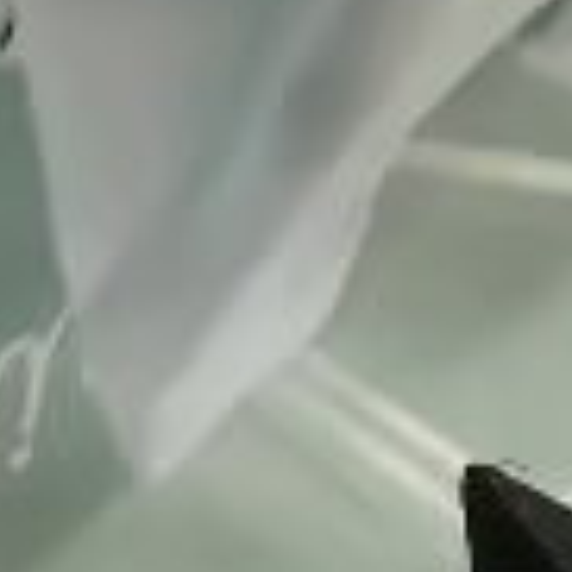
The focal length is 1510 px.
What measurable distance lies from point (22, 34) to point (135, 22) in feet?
0.056

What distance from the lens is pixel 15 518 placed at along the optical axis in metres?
0.229

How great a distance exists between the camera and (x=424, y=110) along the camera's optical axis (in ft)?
0.812

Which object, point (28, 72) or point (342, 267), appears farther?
point (342, 267)

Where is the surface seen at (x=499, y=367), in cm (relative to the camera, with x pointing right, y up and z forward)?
(4.0, -1.5, 28.7)

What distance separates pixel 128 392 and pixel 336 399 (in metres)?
0.045

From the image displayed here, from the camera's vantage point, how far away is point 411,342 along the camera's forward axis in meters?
0.270

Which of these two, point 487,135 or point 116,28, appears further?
point 487,135

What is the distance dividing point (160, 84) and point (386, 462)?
0.096 m

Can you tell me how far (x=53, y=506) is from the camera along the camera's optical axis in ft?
0.766

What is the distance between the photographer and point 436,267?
0.874 feet

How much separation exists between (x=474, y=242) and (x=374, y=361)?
0.028 meters

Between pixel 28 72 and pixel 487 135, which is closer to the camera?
pixel 28 72

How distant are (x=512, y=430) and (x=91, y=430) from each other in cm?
9.8

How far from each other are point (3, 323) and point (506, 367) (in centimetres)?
11.1

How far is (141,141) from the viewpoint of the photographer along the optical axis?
21.5 cm

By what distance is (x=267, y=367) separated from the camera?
24.9 cm

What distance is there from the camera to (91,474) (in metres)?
0.236

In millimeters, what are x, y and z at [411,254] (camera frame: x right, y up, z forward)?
(21, 5, 261)

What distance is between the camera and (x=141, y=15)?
208 millimetres

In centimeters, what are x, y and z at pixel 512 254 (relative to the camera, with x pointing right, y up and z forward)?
(4.1, 0.6, 27.7)
